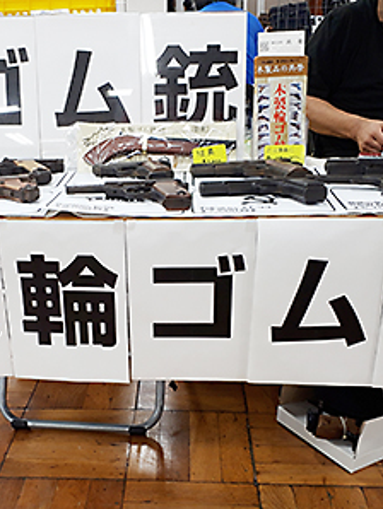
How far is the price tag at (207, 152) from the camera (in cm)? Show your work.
Edges: (192, 155), (227, 152)
Actual size ≈ 7.3 cm
Apparent size = √((227 − 192)² + (155 − 152)²) = 35 px
Focal length ≈ 670 px
Distance = focal length × actual size ÷ apparent size = 670 × 7.3 ÷ 35 = 139.7 cm
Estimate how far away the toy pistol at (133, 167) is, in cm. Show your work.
Edges: (92, 168), (171, 168)
Actual size ≈ 16.3 cm
Apparent size = 171 − 92 = 79 px
Distance = focal length × actual size ÷ apparent size = 670 × 16.3 ÷ 79 = 138.2 cm
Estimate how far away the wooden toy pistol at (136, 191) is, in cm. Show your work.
Edges: (68, 194), (191, 194)
Actual size ≈ 21.2 cm
Apparent size = 191 − 68 = 123 px
Distance = focal length × actual size ÷ apparent size = 670 × 21.2 ÷ 123 = 115.5 cm
